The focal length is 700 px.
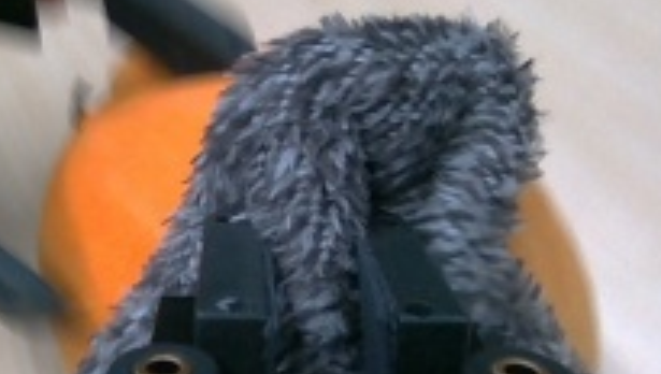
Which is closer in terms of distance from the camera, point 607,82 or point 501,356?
point 501,356

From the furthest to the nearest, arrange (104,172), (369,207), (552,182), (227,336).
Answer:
(552,182), (104,172), (369,207), (227,336)

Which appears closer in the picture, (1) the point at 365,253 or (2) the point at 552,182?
(1) the point at 365,253

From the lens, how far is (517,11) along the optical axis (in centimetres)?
32.4

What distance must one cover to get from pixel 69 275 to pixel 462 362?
0.266 ft

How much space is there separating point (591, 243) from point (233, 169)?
17.4 cm

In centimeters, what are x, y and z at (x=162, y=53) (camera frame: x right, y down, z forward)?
(-3.8, -3.0, 15.5)

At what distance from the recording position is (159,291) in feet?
0.295

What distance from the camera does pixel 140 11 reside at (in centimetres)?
15.0

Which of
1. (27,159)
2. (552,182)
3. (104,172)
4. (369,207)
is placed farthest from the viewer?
(27,159)

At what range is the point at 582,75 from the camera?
292 millimetres

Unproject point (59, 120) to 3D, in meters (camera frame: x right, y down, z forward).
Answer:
(-0.121, -0.030, 0.301)

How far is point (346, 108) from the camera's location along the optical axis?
3.67 inches

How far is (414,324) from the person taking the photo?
72mm

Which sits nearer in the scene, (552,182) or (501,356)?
(501,356)

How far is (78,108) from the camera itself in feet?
1.002

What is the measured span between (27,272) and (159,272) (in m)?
0.038

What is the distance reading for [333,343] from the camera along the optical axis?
0.278 ft

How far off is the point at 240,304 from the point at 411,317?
1.7 centimetres

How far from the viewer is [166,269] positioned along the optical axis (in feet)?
0.302

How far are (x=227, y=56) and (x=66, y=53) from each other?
0.755ft

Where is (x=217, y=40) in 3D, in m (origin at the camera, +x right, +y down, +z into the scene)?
(-0.023, -0.030, 0.141)

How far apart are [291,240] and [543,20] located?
0.854ft
